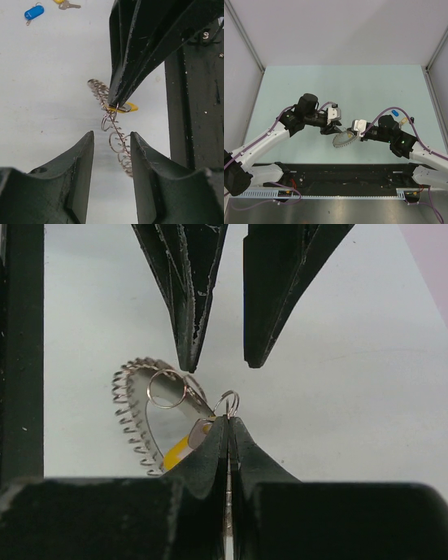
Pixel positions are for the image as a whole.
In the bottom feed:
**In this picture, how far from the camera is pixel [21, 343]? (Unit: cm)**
33.0 cm

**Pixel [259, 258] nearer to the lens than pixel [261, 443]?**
yes

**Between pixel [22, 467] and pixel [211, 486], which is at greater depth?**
pixel [22, 467]

